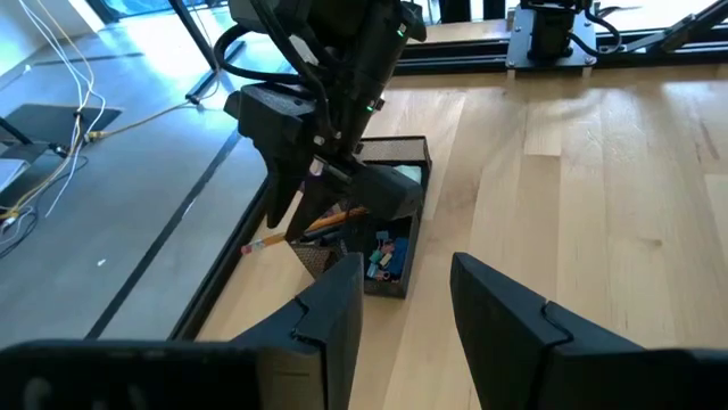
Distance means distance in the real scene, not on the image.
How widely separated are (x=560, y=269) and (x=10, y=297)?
2.46 meters

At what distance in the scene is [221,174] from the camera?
6.751 ft

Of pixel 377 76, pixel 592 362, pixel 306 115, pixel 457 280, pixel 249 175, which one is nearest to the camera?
pixel 592 362

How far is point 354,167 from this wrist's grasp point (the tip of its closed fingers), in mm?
190

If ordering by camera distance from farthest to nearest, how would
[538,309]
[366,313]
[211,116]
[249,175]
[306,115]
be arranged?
[211,116]
[249,175]
[366,313]
[306,115]
[538,309]

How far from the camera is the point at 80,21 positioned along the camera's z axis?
4.00m

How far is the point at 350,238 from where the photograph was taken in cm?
38.3

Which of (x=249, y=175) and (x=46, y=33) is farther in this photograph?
(x=46, y=33)

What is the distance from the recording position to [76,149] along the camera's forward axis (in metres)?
2.63

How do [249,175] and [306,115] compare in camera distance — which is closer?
[306,115]

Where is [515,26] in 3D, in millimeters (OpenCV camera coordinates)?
(261, -321, 641)

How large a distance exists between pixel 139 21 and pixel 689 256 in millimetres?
5275

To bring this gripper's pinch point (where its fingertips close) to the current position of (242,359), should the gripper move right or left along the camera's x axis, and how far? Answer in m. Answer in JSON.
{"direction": "left", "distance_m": 0.022}

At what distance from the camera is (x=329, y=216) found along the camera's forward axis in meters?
0.37

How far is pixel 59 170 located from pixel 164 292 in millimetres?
1635

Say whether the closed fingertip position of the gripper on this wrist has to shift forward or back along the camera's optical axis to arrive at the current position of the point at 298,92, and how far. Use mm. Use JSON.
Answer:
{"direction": "forward", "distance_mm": 150}

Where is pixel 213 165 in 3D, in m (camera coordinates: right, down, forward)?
(-0.891, -0.255, 2.125)

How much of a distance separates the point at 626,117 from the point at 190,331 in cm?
61.4

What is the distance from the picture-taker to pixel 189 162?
7.260 feet

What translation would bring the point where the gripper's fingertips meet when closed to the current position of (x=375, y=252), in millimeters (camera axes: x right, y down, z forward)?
(0, 30, 318)

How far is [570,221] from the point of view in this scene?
0.41 metres

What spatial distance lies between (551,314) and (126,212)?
2.41m

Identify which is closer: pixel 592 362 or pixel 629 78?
pixel 592 362

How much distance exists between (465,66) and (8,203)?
3039 mm

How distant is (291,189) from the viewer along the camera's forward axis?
1.053ft

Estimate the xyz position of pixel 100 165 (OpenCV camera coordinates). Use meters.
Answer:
(-1.768, -0.293, 2.417)

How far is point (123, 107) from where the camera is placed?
2.90m
